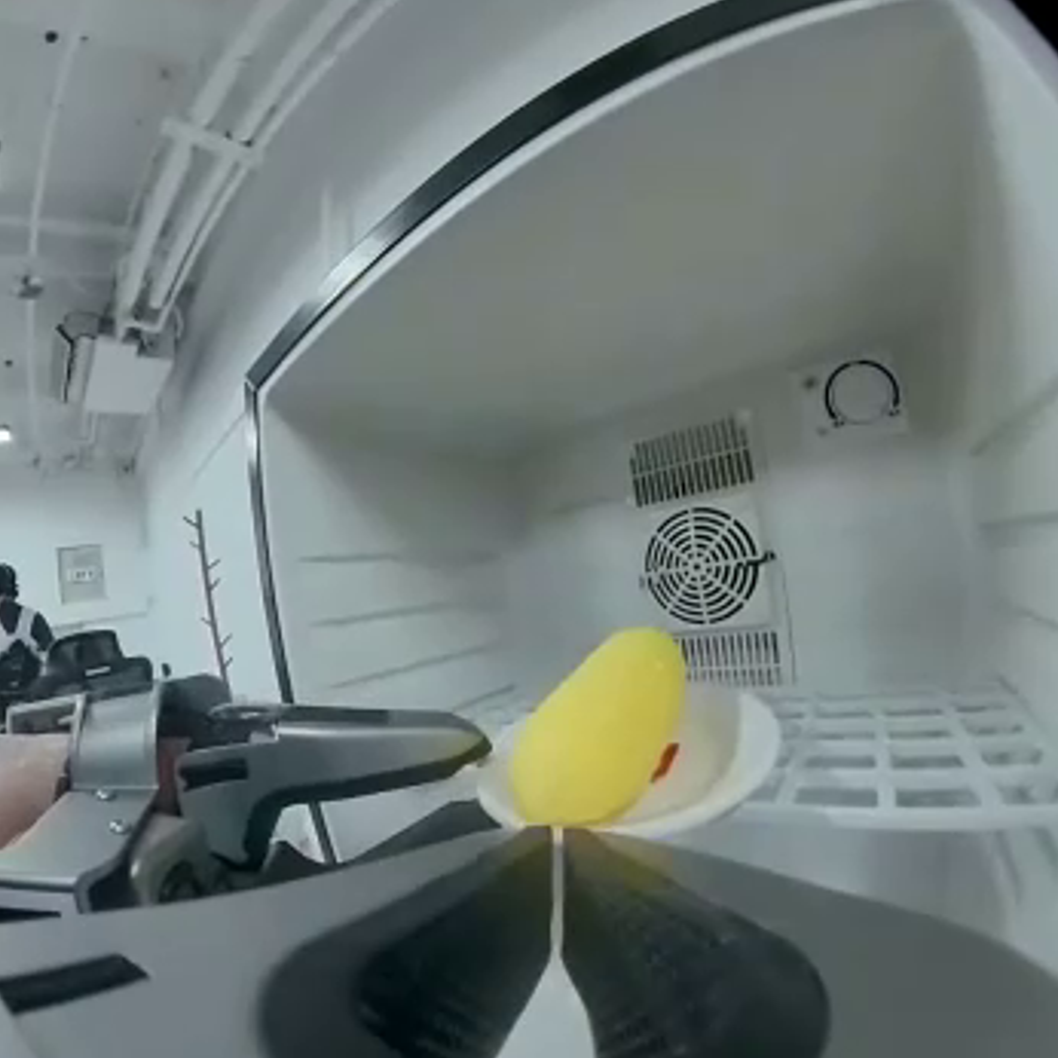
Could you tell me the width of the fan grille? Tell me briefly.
Around 83 mm, I'd say.
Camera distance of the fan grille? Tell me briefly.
Somewhere near 307 mm.
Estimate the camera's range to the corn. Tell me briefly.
Maybe 142 mm.
